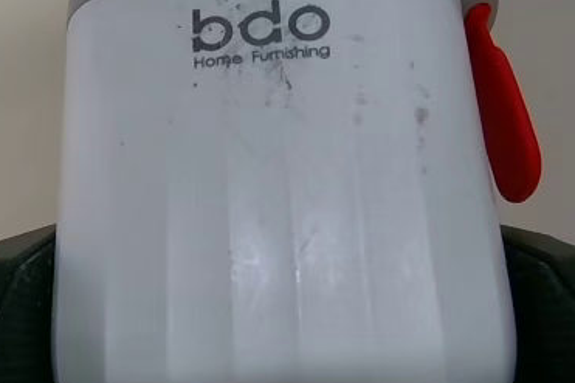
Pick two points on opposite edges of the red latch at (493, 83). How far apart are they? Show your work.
Real size ~ 3.2 cm
Edge pixels: (472, 8), (526, 197)
Apparent size = sqrt((526 - 472)**2 + (197 - 8)**2) = 197 px
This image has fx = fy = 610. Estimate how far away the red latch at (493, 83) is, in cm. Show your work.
Distance from the camera = focal length * real size / apparent size = 610 * 3.2 / 197 = 9.9 cm
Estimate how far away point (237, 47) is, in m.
0.08
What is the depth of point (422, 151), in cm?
7.7
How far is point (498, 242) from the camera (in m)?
0.08
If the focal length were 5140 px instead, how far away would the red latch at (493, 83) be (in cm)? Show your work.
Distance from the camera = focal length * real size / apparent size = 5140 * 3.2 / 197 = 83.5 cm
